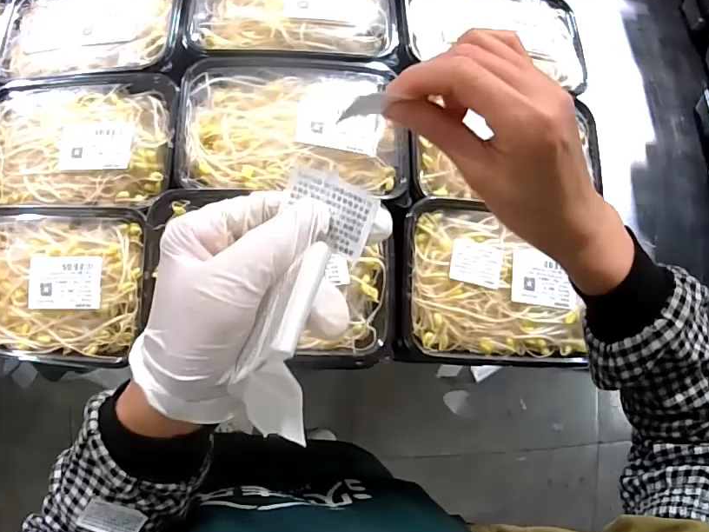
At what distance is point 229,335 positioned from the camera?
0.688 ft

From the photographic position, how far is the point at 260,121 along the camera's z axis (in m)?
0.41

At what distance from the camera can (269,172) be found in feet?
1.34

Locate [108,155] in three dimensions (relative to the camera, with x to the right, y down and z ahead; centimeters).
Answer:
(-19.3, -9.2, 39.2)

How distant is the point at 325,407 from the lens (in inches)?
58.89

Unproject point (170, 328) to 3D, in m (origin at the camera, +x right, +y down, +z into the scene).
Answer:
(-0.077, 0.026, 0.216)

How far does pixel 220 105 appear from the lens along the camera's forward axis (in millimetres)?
413

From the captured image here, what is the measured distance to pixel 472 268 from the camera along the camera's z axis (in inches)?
15.76

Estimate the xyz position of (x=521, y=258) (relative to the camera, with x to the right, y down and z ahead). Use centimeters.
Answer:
(13.2, -0.8, 41.0)

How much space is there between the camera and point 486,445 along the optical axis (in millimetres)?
1516

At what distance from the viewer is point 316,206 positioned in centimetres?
22.2

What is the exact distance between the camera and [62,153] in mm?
385
